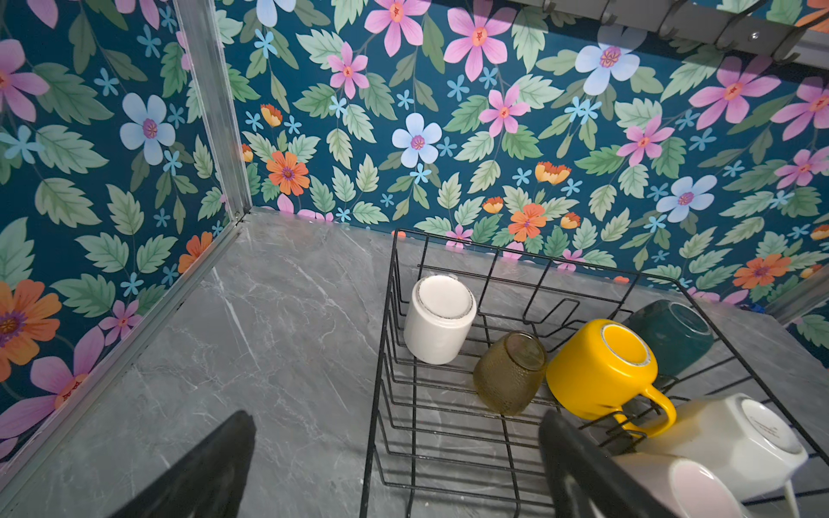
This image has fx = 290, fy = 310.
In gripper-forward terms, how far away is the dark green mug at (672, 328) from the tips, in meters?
0.212 m

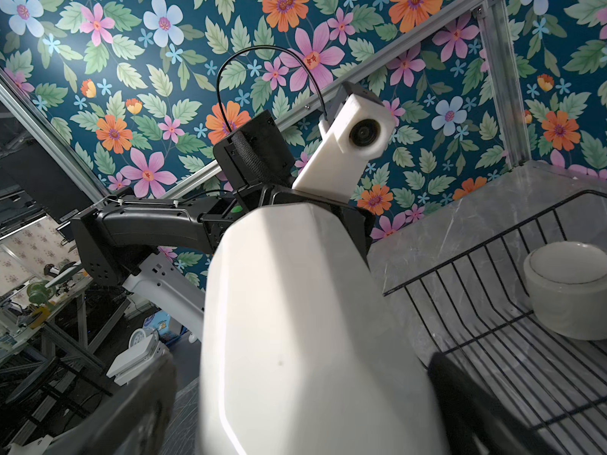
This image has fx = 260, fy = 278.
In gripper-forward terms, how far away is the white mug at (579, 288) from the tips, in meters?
0.160 m

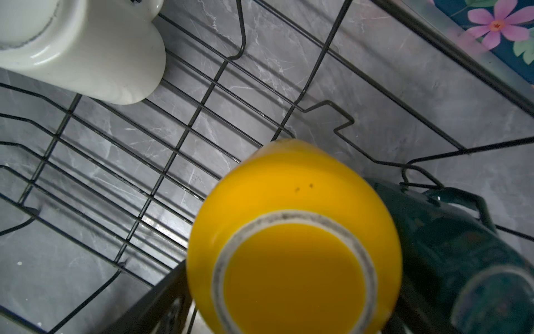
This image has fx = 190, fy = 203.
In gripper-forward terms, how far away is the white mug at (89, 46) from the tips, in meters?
0.070 m

